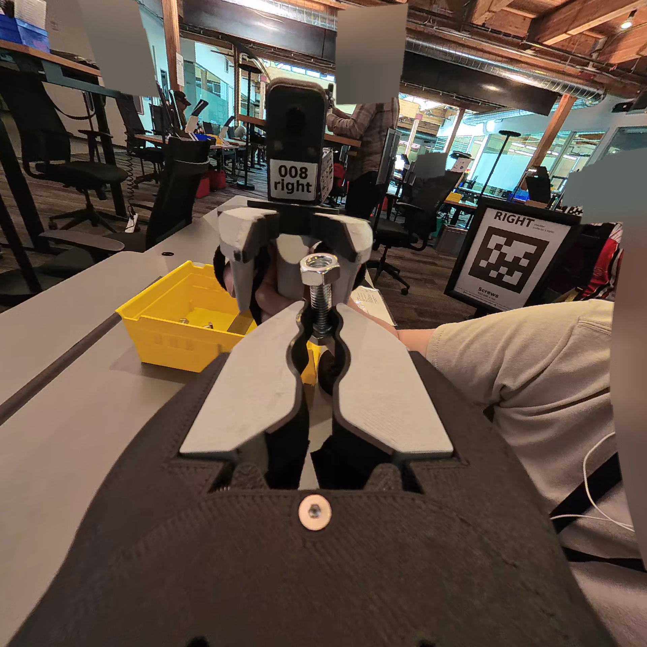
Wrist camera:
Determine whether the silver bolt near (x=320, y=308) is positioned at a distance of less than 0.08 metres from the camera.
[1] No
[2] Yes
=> 1
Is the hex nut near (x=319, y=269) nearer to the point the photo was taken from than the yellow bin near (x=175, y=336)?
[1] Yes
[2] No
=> 1
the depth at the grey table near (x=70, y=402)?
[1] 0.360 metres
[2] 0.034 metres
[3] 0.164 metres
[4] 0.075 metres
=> 1
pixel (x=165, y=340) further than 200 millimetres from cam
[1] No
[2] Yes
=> 2
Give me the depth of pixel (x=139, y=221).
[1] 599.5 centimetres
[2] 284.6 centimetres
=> 2
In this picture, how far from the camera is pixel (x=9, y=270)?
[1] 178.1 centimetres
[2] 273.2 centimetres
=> 1
